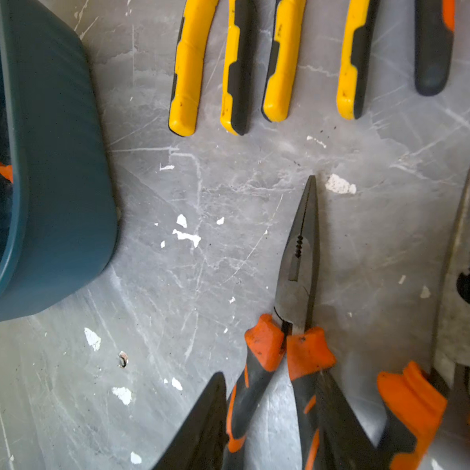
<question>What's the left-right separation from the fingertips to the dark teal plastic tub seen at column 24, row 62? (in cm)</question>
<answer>Left: 14.3 cm.</answer>
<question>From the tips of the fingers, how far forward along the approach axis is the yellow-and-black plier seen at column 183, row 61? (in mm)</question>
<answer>Around 127 mm.</answer>
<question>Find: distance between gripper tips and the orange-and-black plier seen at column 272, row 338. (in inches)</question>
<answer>Around 1.1 in.</answer>
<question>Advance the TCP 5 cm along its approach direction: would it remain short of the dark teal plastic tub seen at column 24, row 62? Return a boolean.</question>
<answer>True</answer>
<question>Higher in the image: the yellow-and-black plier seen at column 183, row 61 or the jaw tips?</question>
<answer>The yellow-and-black plier seen at column 183, row 61.</answer>
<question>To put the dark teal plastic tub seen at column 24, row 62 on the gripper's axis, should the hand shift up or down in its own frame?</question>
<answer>Up.</answer>
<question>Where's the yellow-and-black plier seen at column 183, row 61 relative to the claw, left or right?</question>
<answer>Left.</answer>
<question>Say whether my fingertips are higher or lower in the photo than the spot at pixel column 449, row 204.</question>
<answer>Lower.</answer>
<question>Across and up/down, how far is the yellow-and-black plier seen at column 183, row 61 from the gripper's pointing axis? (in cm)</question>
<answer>Left: 5.2 cm / up: 10.5 cm.</answer>
